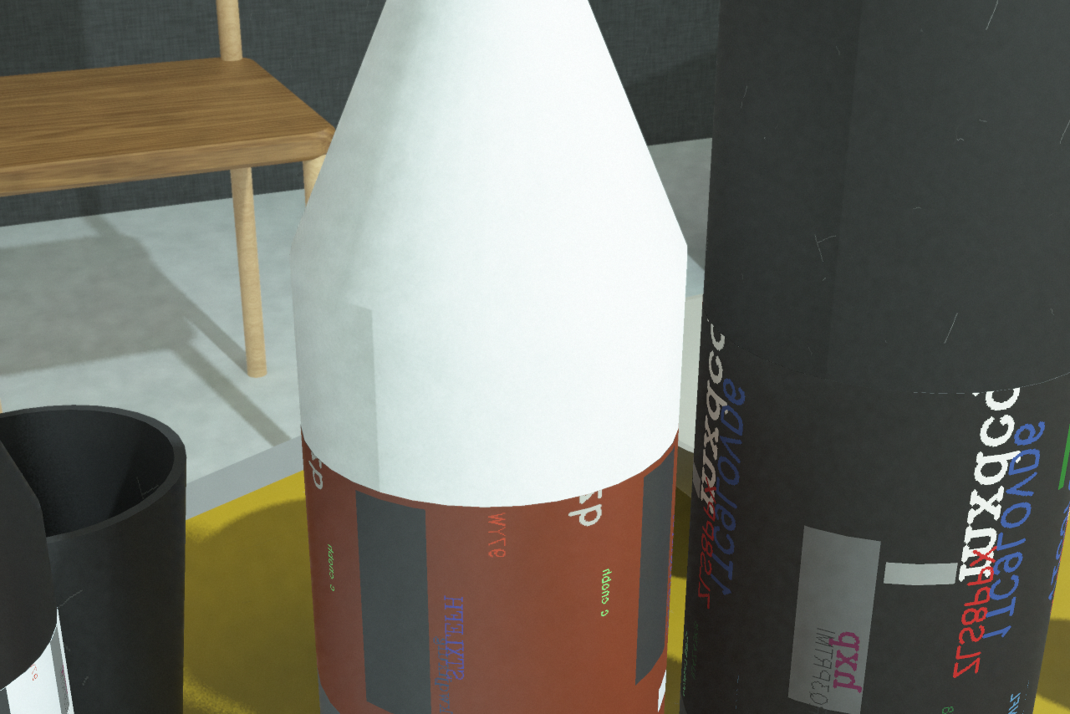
(1) Which has the larger distance to the camera, pixel x=1067, y=546 or pixel x=914, y=114?
Solution: Pixel x=1067, y=546
(2) If I'm looking through this camera, how far away is pixel x=673, y=678? (Unit: meters)
Solution: ~0.458m
(3) Distance between pixel x=154, y=618 and pixel x=673, y=678 please
(Unit: meters)
Solution: ~0.172m
